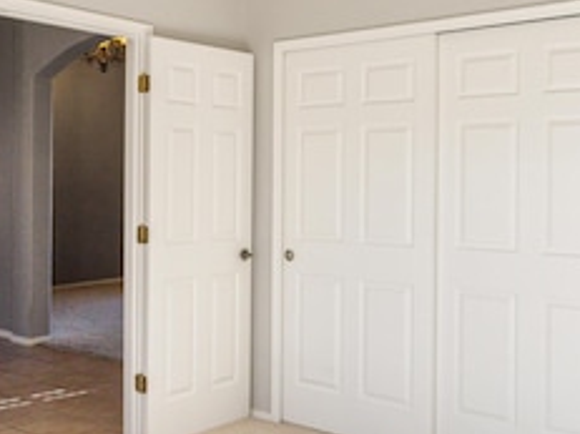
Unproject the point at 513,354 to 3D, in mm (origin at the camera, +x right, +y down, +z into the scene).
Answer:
(1043, 646, 3929)

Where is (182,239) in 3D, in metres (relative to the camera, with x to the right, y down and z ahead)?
(-0.59, 0.12, 4.30)

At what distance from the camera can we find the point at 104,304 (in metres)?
9.04

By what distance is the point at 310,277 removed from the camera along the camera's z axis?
4586mm

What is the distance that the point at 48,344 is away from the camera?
684cm

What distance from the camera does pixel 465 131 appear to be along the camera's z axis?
4.02 m

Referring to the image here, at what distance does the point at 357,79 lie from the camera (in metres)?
4.35

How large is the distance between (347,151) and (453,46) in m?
0.79

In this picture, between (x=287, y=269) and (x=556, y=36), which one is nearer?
(x=556, y=36)

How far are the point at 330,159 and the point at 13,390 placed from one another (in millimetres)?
2688

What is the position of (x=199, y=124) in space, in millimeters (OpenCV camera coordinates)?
(-503, -512, 4377)

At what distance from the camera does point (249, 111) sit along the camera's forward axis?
15.4ft

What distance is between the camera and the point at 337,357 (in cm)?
449

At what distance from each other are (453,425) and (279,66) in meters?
2.15

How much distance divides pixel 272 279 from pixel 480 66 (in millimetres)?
1670

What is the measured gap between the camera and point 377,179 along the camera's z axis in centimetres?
432

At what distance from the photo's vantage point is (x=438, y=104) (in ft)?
13.4

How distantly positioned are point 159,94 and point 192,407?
1.71 meters

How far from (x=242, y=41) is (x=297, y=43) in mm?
399
